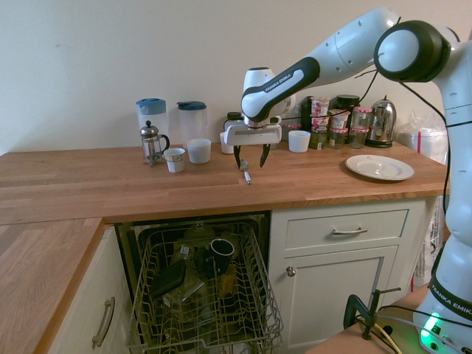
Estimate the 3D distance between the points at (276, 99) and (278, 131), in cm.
26.3
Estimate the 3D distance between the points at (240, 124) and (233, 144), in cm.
7.1
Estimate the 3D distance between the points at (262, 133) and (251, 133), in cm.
3.9
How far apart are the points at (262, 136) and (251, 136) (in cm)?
3.7
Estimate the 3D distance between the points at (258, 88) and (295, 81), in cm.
11.2
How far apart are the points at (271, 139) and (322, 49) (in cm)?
39.2
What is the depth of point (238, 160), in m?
1.045
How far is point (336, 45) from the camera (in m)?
0.654
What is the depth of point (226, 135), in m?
0.978
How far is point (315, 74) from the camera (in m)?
0.682
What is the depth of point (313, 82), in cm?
70.0
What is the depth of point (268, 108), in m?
0.784
